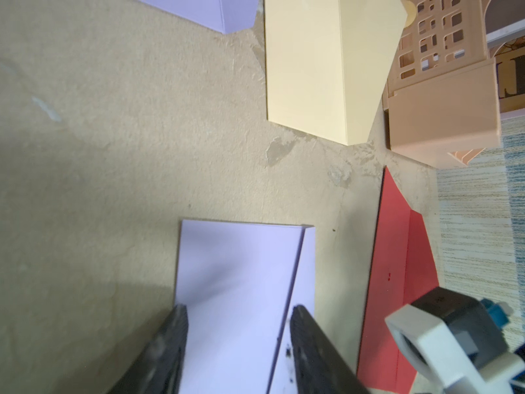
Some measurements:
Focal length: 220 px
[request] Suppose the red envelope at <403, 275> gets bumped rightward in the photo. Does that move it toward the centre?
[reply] no
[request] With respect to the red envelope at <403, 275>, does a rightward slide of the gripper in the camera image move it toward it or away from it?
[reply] toward it
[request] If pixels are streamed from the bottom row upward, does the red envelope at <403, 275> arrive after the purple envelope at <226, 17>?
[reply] no
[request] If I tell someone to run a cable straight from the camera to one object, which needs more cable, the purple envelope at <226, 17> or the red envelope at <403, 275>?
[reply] the red envelope
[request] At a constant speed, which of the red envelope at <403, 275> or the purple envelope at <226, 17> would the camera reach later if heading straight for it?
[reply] the red envelope
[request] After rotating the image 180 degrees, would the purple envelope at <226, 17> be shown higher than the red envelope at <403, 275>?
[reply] no
